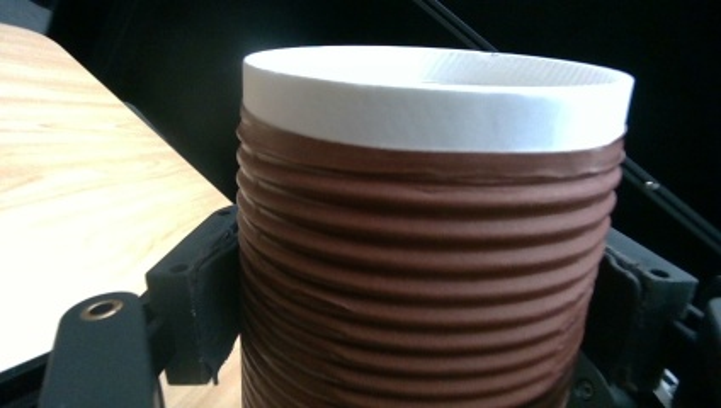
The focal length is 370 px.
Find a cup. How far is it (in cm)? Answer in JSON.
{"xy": [431, 157], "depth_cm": 4.4}
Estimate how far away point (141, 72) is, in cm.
111.0
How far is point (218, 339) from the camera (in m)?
0.073
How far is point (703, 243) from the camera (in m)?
0.851
